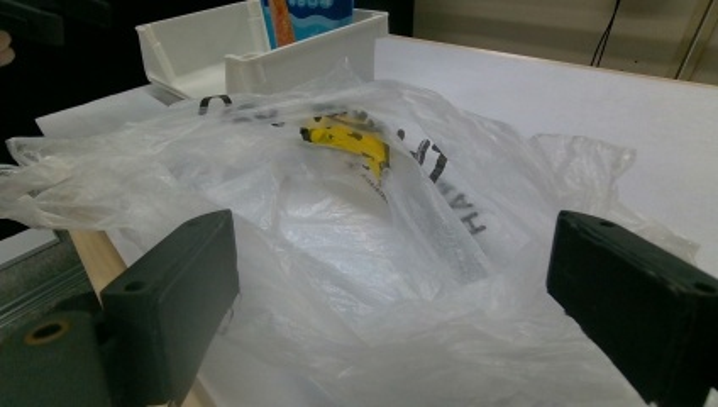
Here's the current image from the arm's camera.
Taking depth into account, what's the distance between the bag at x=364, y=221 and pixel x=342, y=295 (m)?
0.062 m
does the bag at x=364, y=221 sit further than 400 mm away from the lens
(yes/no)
no
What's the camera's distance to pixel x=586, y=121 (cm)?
33.9 cm
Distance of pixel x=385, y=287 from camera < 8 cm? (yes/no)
no
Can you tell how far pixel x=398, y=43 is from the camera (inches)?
23.3 in
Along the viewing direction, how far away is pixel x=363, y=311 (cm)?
19.5 cm
